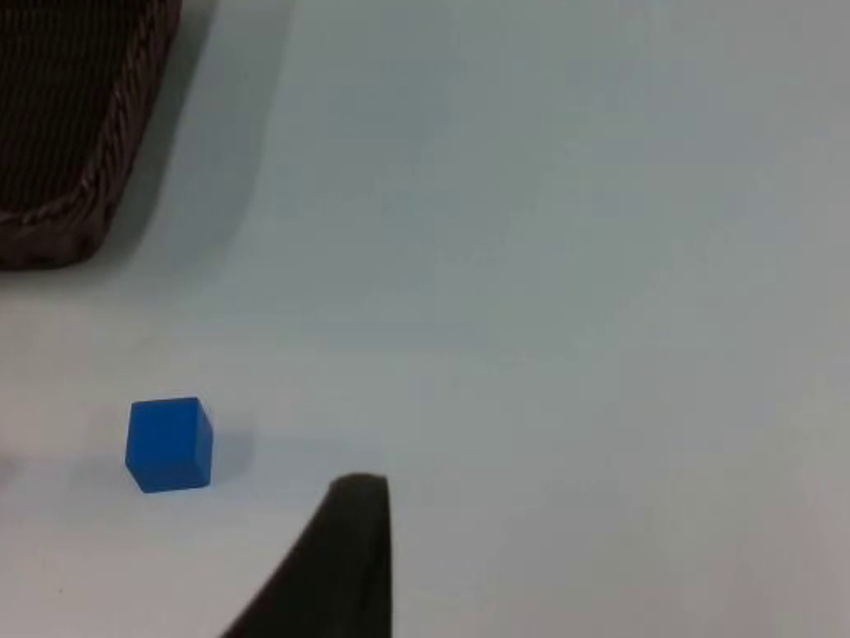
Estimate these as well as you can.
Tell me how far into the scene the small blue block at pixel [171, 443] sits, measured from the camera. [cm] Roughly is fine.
~42 cm
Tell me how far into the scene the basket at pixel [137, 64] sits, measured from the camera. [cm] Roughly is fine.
~54 cm
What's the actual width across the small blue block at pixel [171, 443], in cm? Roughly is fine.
~4 cm
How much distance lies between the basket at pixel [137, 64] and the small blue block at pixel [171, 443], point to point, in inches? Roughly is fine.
~9 in
